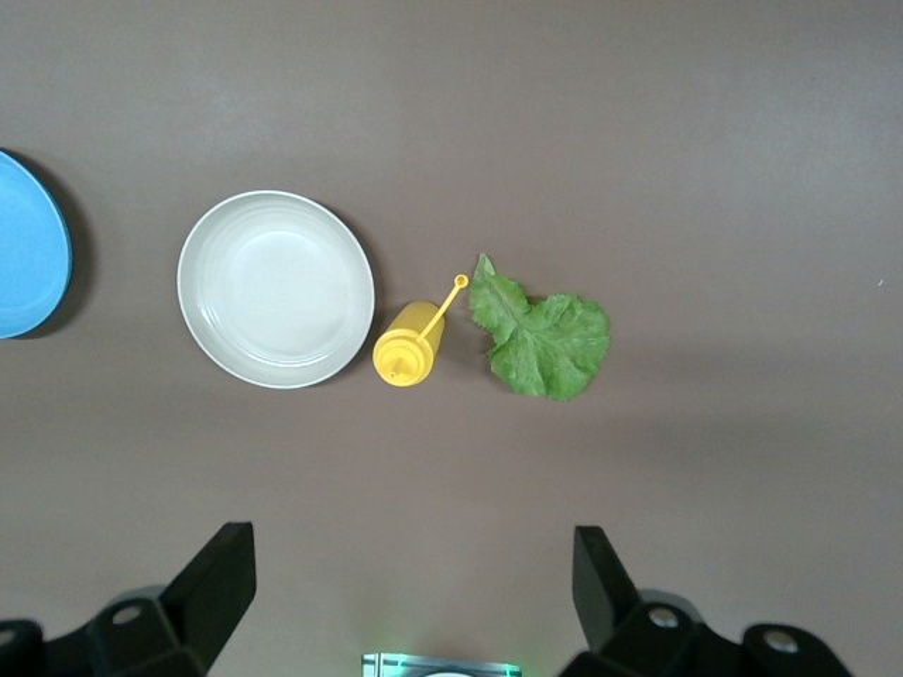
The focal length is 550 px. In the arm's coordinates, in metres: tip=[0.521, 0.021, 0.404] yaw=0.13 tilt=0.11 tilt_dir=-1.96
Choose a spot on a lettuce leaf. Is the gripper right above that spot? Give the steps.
Lettuce leaf: at (550, 349)
Where the gripper would land: (461, 315)
Offset right in the image ≈ 0.089 m
Offset up in the image ≈ -0.033 m
Image right, in the arm's axes = (cos(yaw), sin(yaw)) = (cos(0.13), sin(0.13)) = (0.992, 0.130)
Image up, in the arm's axes = (-sin(yaw), cos(yaw)) = (-0.130, 0.992)
Move = offset right * image right + offset up * image up = 0.089 * (0.992, 0.130) + (-0.033) * (-0.130, 0.992) = (0.093, -0.021) m
Goal = tip + move = (0.521, 0.021) + (0.093, -0.021) = (0.614, 0.000) m
Distance to move = sqrt(0.093^2 + (-0.021)^2) = 0.095 m
Lined up (within 0.02 m)? 0.095 >= 0.02, so no
